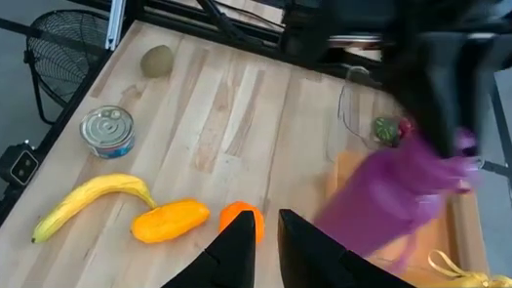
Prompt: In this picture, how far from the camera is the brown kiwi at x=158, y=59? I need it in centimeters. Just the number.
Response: 61.9

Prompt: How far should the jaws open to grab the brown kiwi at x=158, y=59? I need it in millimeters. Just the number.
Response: 62

